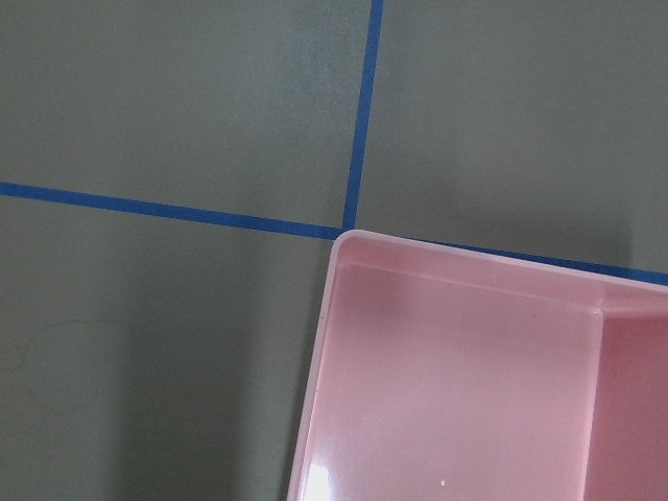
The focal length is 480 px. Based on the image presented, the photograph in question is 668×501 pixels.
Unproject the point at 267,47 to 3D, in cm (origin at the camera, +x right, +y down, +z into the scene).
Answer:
(-5.6, -16.8, 40.1)

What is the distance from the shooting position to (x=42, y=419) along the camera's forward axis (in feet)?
1.19

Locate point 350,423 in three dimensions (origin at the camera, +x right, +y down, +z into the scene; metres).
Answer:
(0.012, 0.135, 0.373)

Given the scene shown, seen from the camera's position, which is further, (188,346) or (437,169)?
(437,169)

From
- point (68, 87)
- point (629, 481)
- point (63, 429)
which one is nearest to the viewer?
point (629, 481)

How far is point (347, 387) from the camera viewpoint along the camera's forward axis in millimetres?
375

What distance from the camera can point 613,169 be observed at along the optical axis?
40.9cm

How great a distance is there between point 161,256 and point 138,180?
0.06 metres

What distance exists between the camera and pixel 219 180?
0.39m

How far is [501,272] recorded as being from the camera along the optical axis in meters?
0.32

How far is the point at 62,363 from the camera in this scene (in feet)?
1.20

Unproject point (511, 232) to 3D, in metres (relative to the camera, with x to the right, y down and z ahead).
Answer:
(0.146, -0.014, 0.398)

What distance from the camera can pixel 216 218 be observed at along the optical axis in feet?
1.26

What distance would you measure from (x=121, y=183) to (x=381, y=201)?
0.21 meters

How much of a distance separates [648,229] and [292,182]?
301 millimetres

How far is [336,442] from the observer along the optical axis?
1.217ft

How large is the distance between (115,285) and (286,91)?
0.21 m

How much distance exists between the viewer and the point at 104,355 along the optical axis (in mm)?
369

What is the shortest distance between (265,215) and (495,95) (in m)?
0.22

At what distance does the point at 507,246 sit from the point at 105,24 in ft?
1.24

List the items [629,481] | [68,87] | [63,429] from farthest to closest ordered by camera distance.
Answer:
[68,87]
[63,429]
[629,481]
